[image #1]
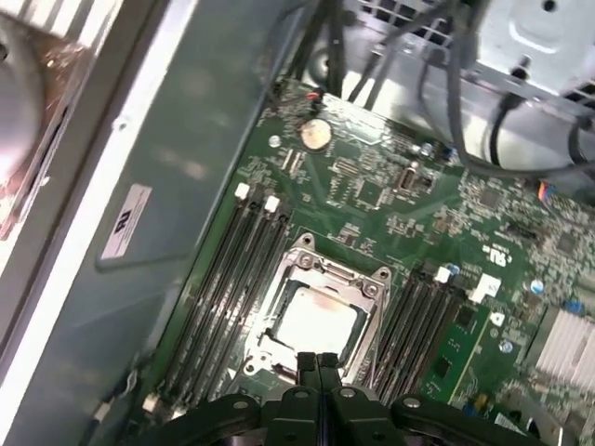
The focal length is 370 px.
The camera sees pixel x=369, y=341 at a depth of 24.2 centimetres.
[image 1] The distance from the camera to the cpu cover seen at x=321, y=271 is 24.2 centimetres.
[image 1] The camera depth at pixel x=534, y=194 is 24.2 centimetres.
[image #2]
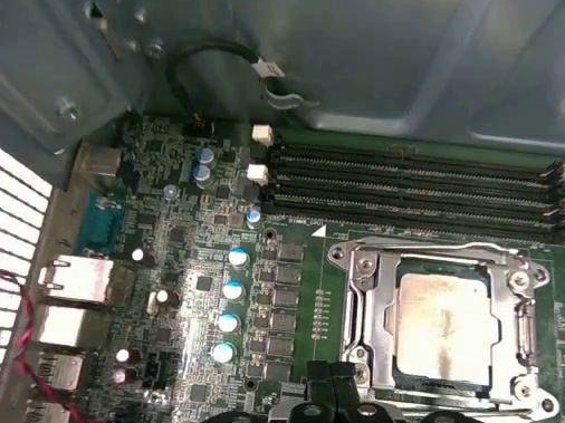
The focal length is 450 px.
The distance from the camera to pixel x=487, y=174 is 21.1 centimetres.
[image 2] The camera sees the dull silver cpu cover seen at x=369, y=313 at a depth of 19.0 centimetres.
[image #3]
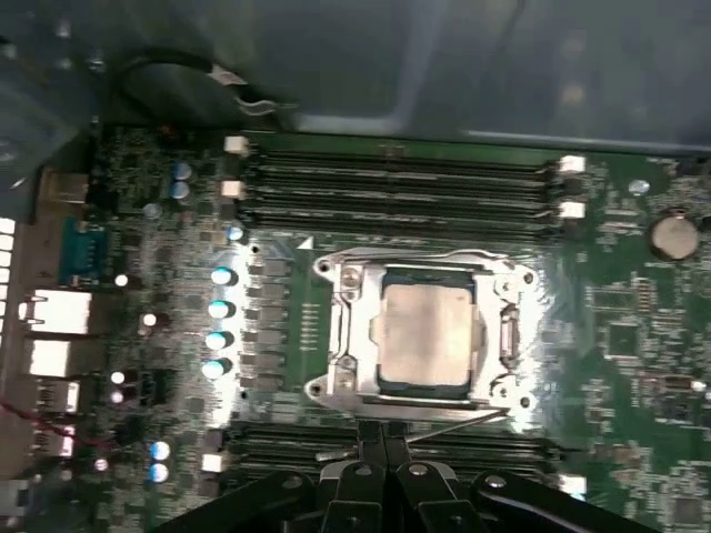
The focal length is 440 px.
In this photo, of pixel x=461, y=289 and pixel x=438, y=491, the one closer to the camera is pixel x=438, y=491.
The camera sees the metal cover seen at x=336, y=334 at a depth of 19.6 centimetres.
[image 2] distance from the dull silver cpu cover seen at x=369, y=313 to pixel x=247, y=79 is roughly 11.4 centimetres
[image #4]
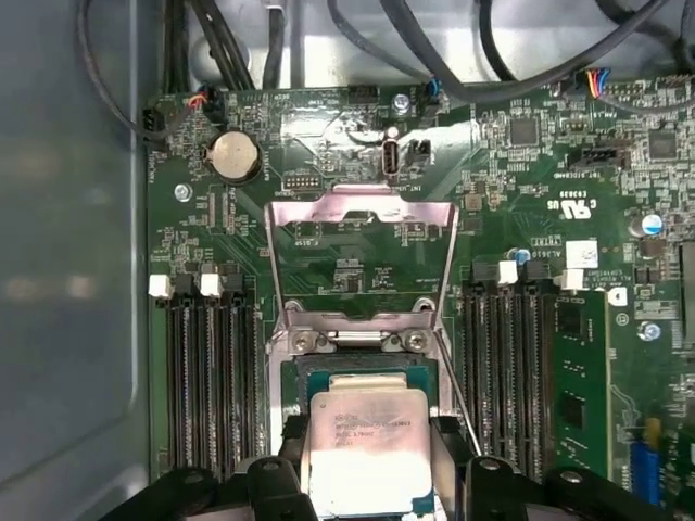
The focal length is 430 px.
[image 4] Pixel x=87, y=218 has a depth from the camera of 14.9 centimetres.
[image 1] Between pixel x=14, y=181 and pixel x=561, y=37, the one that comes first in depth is pixel x=561, y=37.
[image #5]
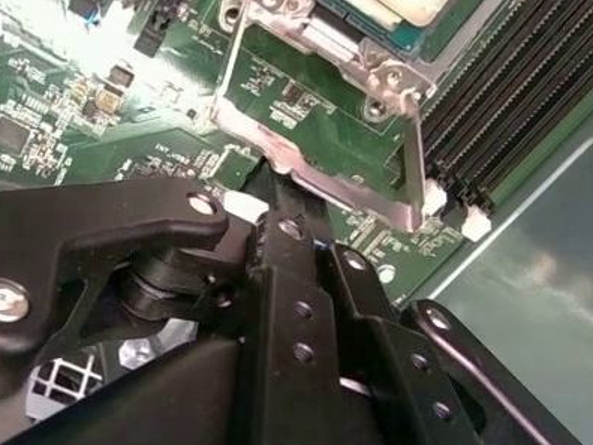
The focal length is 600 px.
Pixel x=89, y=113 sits 19.1 centimetres from the camera.
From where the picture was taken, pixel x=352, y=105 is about 19.9 centimetres away.
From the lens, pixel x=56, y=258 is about 7.8 centimetres away.
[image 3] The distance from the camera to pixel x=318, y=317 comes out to 20.0 centimetres.
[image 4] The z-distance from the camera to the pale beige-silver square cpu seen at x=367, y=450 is 15.4 centimetres.
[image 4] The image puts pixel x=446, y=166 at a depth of 18.2 centimetres.
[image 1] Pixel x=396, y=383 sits 24.1 centimetres from the camera.
